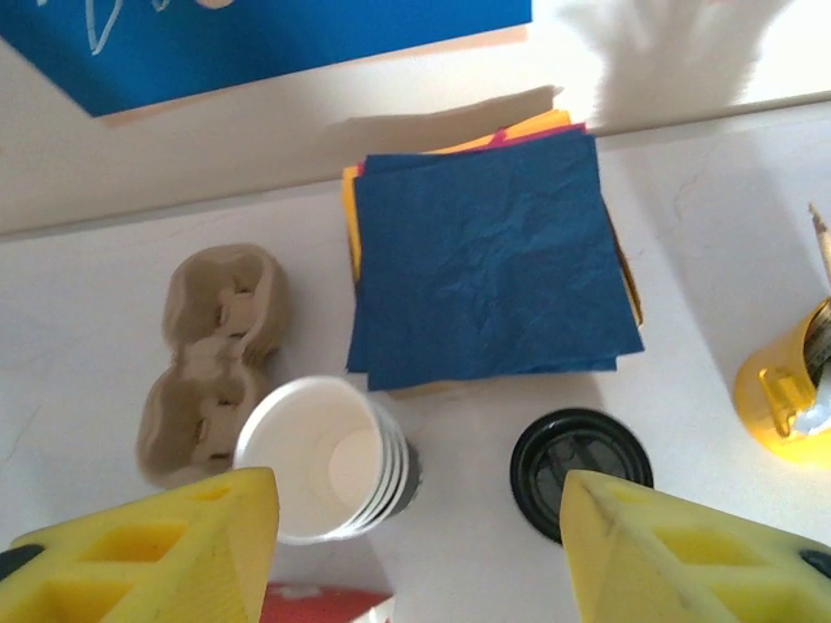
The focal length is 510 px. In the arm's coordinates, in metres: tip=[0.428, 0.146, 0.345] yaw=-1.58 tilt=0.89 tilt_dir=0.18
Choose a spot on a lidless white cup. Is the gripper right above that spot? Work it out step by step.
Lidless white cup: pixel (333, 447)
Where the gripper would land: (514, 520)
Error right in the picture ≈ -0.126 m
Error up in the picture ≈ 0.049 m
Picture right, in the arm's axes = (cos(yaw), sin(yaw)) = (cos(-1.58), sin(-1.58)) = (-0.009, -1.000)
Picture up, in the arm's axes = (-sin(yaw), cos(yaw)) = (1.000, -0.009)
Move = error right × picture right + error up × picture up = -0.126 × (-0.009, -1.000) + 0.049 × (1.000, -0.009) = (0.050, 0.126) m
Target = tip + move = (0.428, 0.146) + (0.050, 0.126) = (0.478, 0.272) m
Distance to move = √(0.050² + 0.126²) = 0.136 m
Lined up (within 0.02 m)? 0.136 ≥ 0.02, so no
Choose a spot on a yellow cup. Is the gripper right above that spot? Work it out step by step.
Yellow cup: pixel (774, 388)
Where the gripper would land: (514, 520)
Error right in the picture ≈ 0.166 m
Error up in the picture ≈ 0.074 m
Picture right, in the arm's axes = (cos(yaw), sin(yaw)) = (cos(-1.58), sin(-1.58)) = (-0.009, -1.000)
Picture up, in the arm's axes = (-sin(yaw), cos(yaw)) = (1.000, -0.009)
Move = error right × picture right + error up × picture up = 0.166 × (-0.009, -1.000) + 0.074 × (1.000, -0.009) = (0.073, -0.167) m
Target = tip + move = (0.428, 0.146) + (0.073, -0.167) = (0.501, -0.021) m
Distance to move = √(0.073² + (-0.167)²) = 0.182 m
Lined up (within 0.02 m)? 0.182 ≥ 0.02, so no
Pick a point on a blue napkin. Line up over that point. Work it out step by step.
Blue napkin: pixel (491, 269)
Where the gripper would land: (514, 520)
Error right in the picture ≈ -0.003 m
Error up in the picture ≈ 0.180 m
Picture right, in the arm's axes = (cos(yaw), sin(yaw)) = (cos(-1.58), sin(-1.58)) = (-0.009, -1.000)
Picture up, in the arm's axes = (-sin(yaw), cos(yaw)) = (1.000, -0.009)
Move = error right × picture right + error up × picture up = -0.003 × (-0.009, -1.000) + 0.180 × (1.000, -0.009) = (0.180, 0.001) m
Target = tip + move = (0.428, 0.146) + (0.180, 0.001) = (0.608, 0.147) m
Distance to move = √(0.180² + 0.001²) = 0.180 m
Lined up already (within 0.02 m)? 0.180 ≥ 0.02, so no
